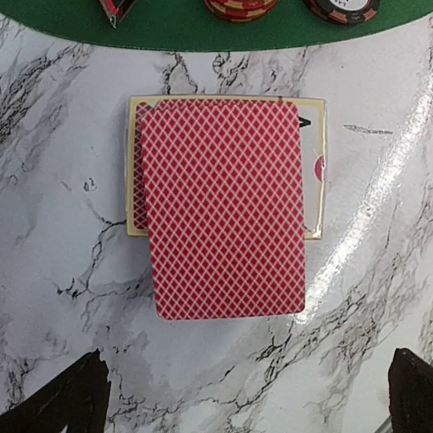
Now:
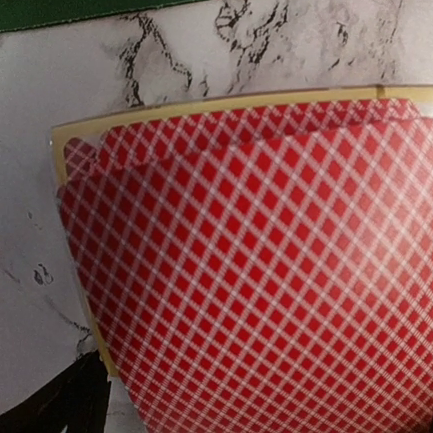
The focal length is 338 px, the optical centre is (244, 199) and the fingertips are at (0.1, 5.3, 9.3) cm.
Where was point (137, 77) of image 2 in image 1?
[170, 84]
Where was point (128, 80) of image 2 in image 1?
[165, 84]
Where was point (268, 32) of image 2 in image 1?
[237, 71]
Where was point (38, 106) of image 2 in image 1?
[112, 88]
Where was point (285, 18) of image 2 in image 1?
[246, 65]
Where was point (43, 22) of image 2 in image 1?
[122, 45]
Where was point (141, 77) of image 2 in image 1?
[172, 84]
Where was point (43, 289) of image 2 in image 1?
[87, 194]
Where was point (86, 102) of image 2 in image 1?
[141, 91]
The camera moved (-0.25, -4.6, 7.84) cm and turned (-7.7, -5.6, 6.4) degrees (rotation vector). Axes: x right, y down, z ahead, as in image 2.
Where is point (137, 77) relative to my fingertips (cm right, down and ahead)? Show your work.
Match in image 1: (170, 84)
Lens distortion: significant, but it mostly cancels in the depth
Corrected for the turn = (170, 84) rotated by (7.7, 5.6, -6.4) degrees = (186, 41)
Parallax in x = 186 - 137 = 49 px
Pixels from centre = 186 - 244 = -58 px
Depth = (focal length × move right - pixels from centre × move ahead) / parallax = (338 × (-0.25) - (-58) × 7.84) / 49 = (-84.5 - (-454.72)) / 49 = 370.22 / 49 = 7.6 cm
Right of the camera ≈ -2.6 cm
Down from the camera ≈ -3.0 cm
Offset = (right, down, depth) - fingertips = (-2.6, -3.0, 7.6) - (0.1, 5.3, 9.3) = (-2.7, -8.3, -1.7) cm
Between the fingers? no
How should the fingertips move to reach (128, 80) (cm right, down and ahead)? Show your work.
Match in image 1: (165, 84)
Lens distortion: significant, but it mostly cancels in the depth
Corrected for the turn = (165, 84) rotated by (7.7, 5.6, -6.4) degrees = (181, 42)
Parallax in x = 181 - 128 = 53 px
Pixels from centre = 181 - 244 = -63 px
Depth = (focal length × move right - pixels from centre × move ahead) / parallax = (338 × (-0.25) - (-63) × 7.84) / 53 = (-84.5 - (-493.92)) / 53 = 409.42 / 53 = 7.7 cm
Right of the camera ≈ -2.9 cm
Down from the camera ≈ -3.0 cm
Offset = (right, down, depth) - fingertips = (-2.9, -3.0, 7.7) - (0.1, 5.3, 9.3) = (-3.0, -8.3, -1.6) cm
Between the fingers? no
